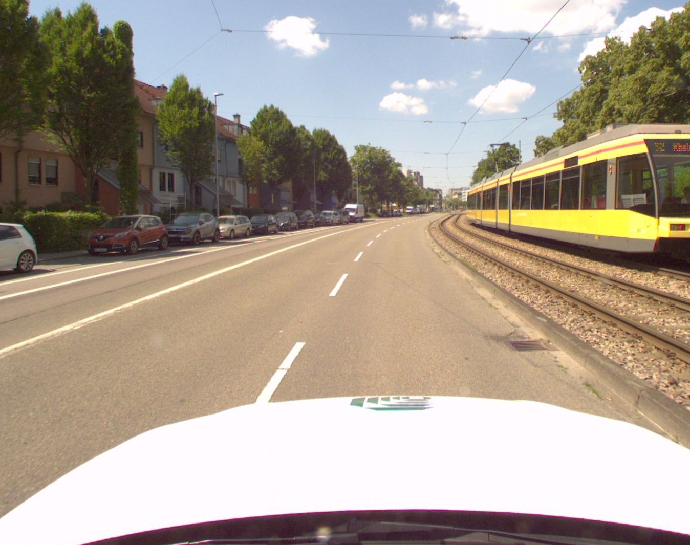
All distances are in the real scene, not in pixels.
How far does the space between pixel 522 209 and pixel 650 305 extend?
523 inches

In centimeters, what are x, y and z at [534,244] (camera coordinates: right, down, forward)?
(758, -113, 1928)

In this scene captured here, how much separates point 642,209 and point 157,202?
28545 millimetres

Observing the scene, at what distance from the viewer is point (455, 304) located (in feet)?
26.7

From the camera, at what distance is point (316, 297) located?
8948 mm

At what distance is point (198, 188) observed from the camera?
4437 cm

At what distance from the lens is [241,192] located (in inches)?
2054

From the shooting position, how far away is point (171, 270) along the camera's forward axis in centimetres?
1362

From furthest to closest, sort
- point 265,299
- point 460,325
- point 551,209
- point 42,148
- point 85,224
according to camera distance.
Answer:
point 42,148, point 85,224, point 551,209, point 265,299, point 460,325

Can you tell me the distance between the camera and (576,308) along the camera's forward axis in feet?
23.8

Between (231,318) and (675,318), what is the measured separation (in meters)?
6.22

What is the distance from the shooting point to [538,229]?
58.0ft

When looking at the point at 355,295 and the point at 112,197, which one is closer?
the point at 355,295

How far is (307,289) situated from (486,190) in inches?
905

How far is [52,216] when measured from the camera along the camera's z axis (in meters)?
21.6

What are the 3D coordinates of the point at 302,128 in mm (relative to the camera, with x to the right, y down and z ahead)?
(-5389, -18651, 63356)

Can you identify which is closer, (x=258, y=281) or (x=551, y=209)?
(x=258, y=281)

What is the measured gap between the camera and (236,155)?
166ft

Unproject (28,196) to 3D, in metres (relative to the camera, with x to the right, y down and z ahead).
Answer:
(-16.83, -4.16, 27.72)

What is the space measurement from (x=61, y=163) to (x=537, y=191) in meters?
26.5

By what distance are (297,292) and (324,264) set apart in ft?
15.4

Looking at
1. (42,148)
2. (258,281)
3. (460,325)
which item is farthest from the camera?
(42,148)

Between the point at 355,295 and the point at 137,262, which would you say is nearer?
the point at 355,295
